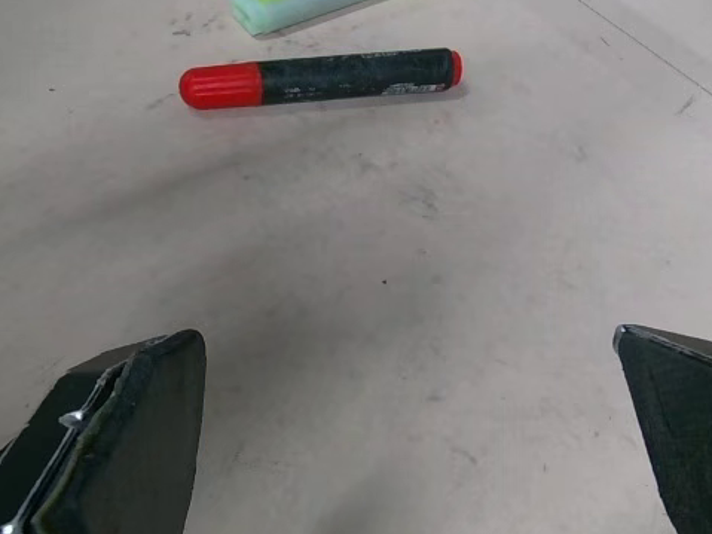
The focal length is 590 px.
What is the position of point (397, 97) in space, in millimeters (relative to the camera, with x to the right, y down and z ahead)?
(17, -71, 249)

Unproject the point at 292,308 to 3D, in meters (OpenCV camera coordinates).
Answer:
(-0.021, 0.014, 0.189)

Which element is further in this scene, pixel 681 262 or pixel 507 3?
pixel 507 3

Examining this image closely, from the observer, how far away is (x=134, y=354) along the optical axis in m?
0.08

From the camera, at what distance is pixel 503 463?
0.17 metres

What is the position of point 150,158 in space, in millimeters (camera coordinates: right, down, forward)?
(-76, -40, 216)

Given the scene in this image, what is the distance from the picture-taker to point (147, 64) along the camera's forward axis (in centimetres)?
24.1

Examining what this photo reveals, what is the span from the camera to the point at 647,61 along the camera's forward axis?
28.8 centimetres

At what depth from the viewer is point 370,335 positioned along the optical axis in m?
0.19

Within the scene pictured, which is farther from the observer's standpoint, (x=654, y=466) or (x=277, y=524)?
(x=277, y=524)

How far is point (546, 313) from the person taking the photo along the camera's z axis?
7.87 inches

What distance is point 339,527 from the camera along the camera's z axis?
0.508 feet

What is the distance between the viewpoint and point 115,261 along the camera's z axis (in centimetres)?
19.1

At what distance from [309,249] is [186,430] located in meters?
0.12

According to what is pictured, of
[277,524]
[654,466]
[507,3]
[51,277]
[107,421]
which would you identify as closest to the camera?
[107,421]

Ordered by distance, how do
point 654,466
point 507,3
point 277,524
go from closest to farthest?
point 654,466 → point 277,524 → point 507,3

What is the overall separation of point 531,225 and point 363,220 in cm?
6.4

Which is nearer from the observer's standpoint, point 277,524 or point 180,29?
point 277,524

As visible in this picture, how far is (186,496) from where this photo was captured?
0.278 ft

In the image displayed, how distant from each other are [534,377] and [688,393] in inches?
4.20

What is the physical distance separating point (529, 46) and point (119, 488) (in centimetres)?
27.4

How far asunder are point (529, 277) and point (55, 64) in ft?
0.67

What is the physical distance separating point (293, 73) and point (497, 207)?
0.315 ft
